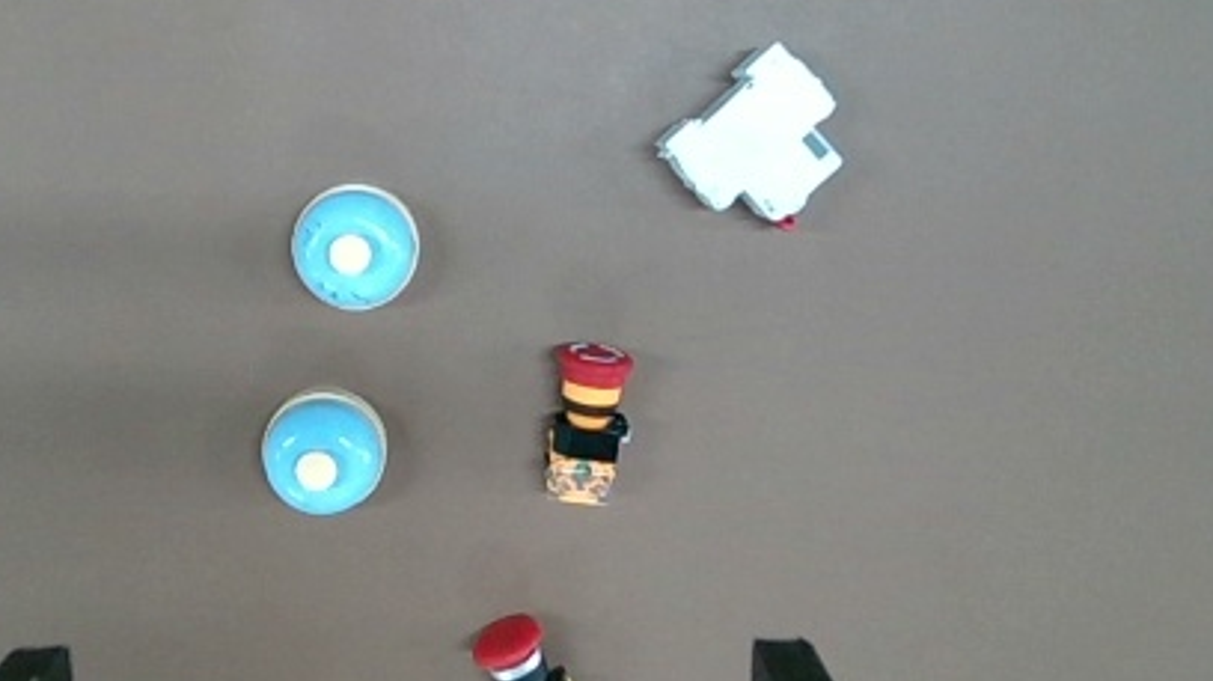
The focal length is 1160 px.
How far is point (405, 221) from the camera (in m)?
0.56
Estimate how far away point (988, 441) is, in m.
0.61
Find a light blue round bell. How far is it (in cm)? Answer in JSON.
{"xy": [325, 447], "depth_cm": 56.4}
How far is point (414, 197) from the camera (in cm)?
59.1
